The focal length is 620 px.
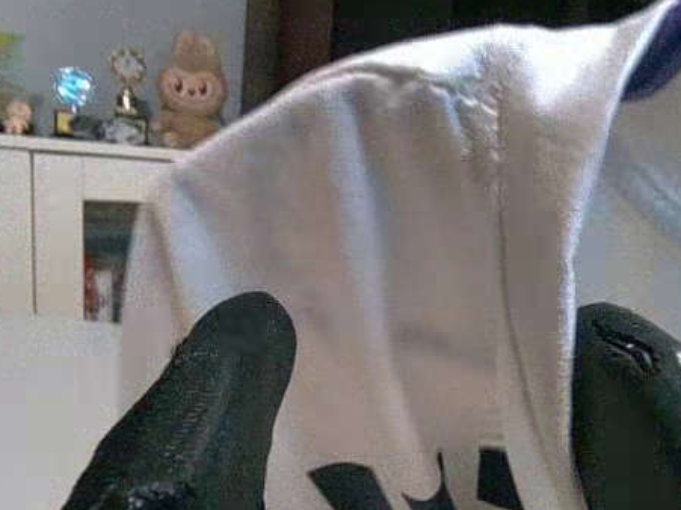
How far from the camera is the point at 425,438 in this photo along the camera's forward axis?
13.1 centimetres

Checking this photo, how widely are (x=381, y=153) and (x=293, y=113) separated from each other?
0.022 metres

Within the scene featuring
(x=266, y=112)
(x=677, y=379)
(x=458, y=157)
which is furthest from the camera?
(x=266, y=112)

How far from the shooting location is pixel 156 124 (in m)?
1.127

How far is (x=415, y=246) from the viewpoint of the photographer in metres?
0.111

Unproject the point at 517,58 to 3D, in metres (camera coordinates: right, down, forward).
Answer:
(0.027, -0.030, 0.093)

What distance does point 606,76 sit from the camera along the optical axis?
0.271ft

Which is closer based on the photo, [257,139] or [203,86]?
[257,139]

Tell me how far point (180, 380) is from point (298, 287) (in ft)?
0.195

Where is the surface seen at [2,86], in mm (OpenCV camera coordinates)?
(-547, -272, 1031)

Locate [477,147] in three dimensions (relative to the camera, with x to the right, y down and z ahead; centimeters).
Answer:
(2.1, -1.6, 9.2)

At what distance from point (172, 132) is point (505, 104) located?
110.2cm

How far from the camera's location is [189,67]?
1.124 metres

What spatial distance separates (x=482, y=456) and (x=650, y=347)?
0.066m

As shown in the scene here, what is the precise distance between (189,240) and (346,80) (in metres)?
0.056

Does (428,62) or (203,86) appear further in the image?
(203,86)

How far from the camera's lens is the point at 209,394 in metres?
0.070

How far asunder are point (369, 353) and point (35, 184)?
85.9cm

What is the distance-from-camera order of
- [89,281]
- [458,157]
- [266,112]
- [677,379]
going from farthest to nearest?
[89,281] > [266,112] > [458,157] > [677,379]

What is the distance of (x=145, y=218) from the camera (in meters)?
0.150

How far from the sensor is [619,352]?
7.4 cm

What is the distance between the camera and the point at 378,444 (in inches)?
5.52

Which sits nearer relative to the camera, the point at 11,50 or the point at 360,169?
the point at 360,169
